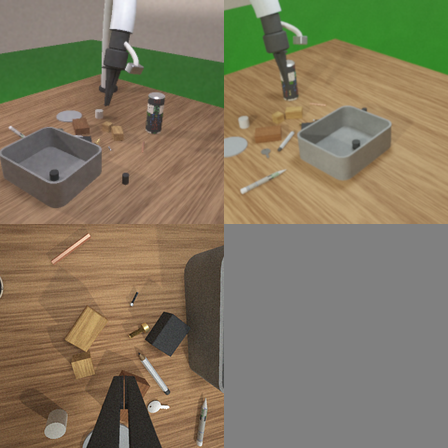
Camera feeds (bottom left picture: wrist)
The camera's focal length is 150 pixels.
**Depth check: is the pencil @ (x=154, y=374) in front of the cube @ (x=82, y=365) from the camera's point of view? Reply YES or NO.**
NO

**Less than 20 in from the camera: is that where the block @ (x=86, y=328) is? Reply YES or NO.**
YES

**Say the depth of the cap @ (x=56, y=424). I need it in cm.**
23.1 cm

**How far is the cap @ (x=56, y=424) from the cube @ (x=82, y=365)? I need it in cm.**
9.9 cm

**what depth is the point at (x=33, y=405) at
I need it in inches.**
9.7 in

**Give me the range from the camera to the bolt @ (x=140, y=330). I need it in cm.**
23.2 cm

